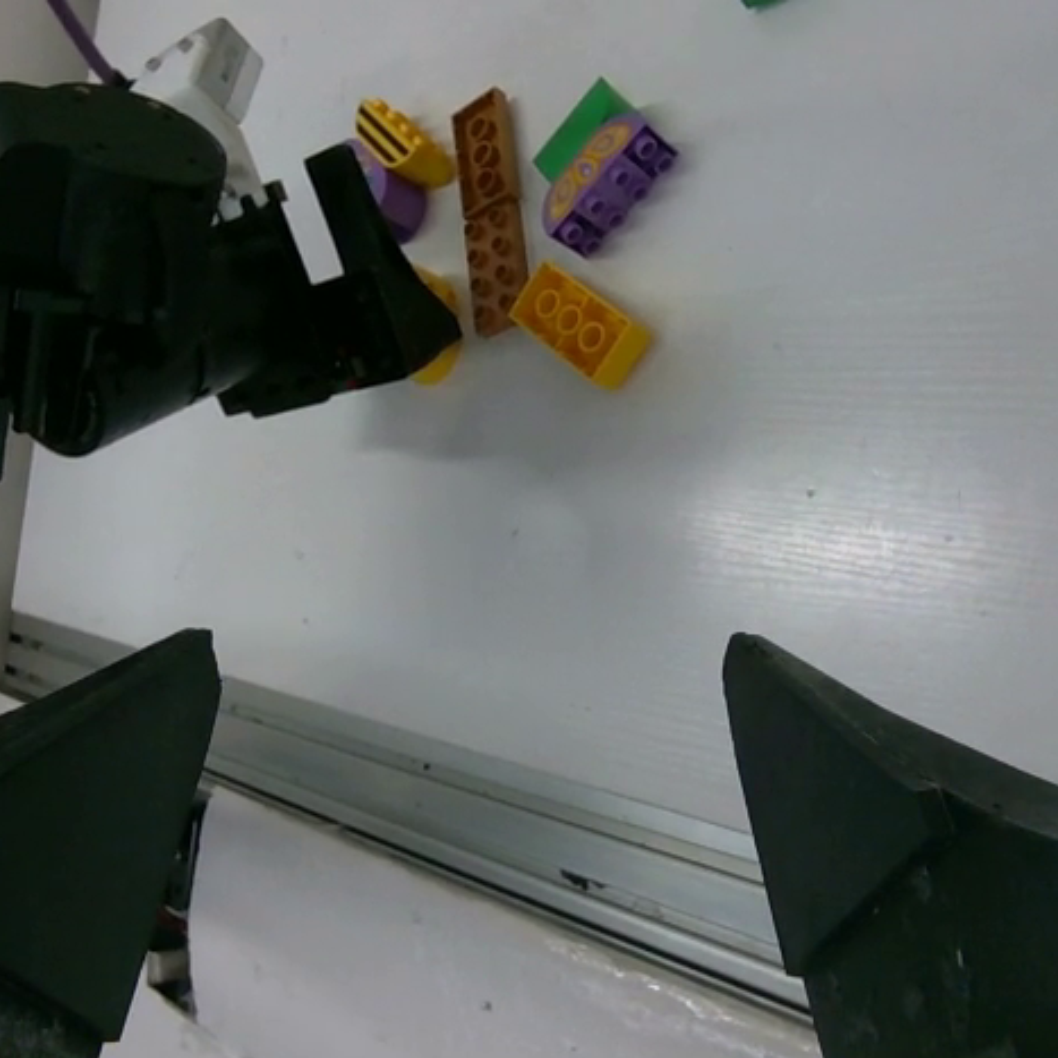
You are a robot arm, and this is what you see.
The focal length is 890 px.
Is the width of the yellow lego at (590, 334) larger than 1.3cm? Answer: Yes.
Tell me the move, in the camera's own directions (left/right, up/down, forward/back), that brings the yellow-orange lego at (449, 352) to where the green lego at (601, 103) is. In centimetres, please. Round it. Count right and up and forward as positive. Answer: [7, 10, -7]
How must the green lego at (601, 103) translate in the camera frame (left/right, up/down, forward/back) to arrive where the yellow lego at (590, 334) is? In centimetres, please. Round it. Count right and up and forward as positive. Answer: [0, -10, 1]
